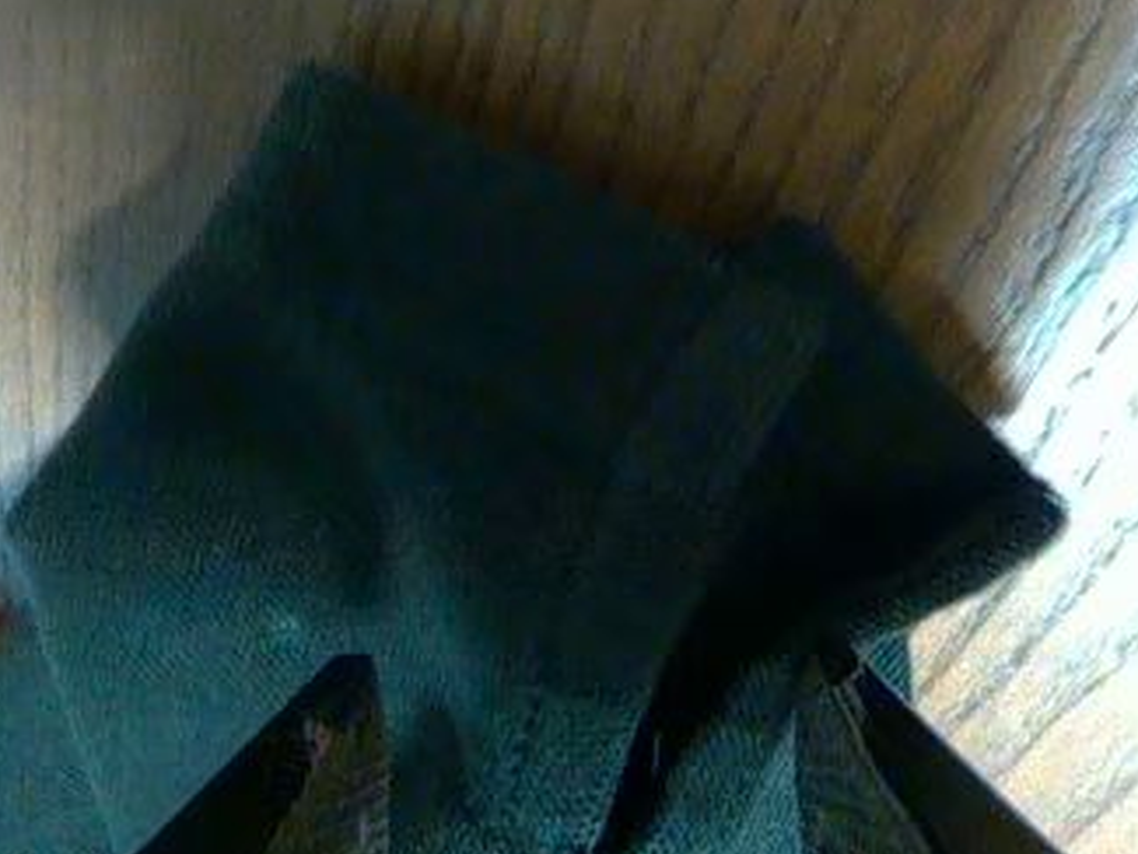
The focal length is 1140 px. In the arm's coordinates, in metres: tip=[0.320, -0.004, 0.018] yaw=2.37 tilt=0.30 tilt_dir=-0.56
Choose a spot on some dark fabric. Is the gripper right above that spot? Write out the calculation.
Dark fabric: pixel (512, 442)
Where the gripper would land: (582, 743)
Offset right in the picture ~ -0.010 m
Offset up in the picture ~ 0.021 m
Picture right, in the arm's axes = (cos(yaw), sin(yaw)) = (cos(2.37), sin(2.37)) = (-0.717, 0.697)
Picture up, in the arm's axes = (-sin(yaw), cos(yaw)) = (-0.697, -0.717)
Move = offset right * picture right + offset up * picture up = -0.010 * (-0.717, 0.697) + 0.021 * (-0.697, -0.717) = (-0.007, -0.022) m
Target = tip + move = (0.320, -0.004) + (-0.007, -0.022) = (0.313, -0.026) m
Length of the move = sqrt((-0.007)**2 + (-0.022)**2) = 0.023 m
Lined up (within 0.02 m)? 0.023 >= 0.02, so no
